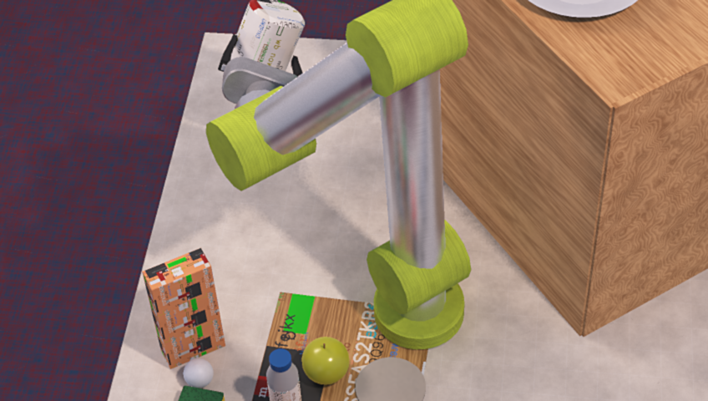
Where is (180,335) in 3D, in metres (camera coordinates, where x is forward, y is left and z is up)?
(2.119, 0.247, -0.192)

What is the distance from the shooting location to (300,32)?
2234 mm

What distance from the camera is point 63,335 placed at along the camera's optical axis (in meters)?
3.33

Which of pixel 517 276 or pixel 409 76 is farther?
pixel 517 276

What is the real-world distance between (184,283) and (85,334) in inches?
53.36

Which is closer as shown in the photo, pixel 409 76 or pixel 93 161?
pixel 409 76

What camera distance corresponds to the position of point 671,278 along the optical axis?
2.20m

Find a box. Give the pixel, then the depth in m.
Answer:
[184, 307], 2.079 m

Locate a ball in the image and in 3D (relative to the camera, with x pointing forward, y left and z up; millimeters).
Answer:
[198,373], at (2113, 221, -245)

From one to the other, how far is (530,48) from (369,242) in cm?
50.4

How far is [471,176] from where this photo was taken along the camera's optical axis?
2.28 m

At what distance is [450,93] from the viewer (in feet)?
7.26

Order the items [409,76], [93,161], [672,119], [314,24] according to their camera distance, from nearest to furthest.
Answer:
[409,76], [672,119], [93,161], [314,24]

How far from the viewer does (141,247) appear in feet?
11.44

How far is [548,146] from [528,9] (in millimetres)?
193

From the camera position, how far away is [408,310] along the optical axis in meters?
2.09

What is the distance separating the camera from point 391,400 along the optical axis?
2112 mm

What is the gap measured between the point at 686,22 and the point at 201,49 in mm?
981

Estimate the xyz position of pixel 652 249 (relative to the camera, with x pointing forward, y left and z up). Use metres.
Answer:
(2.108, -0.423, -0.069)
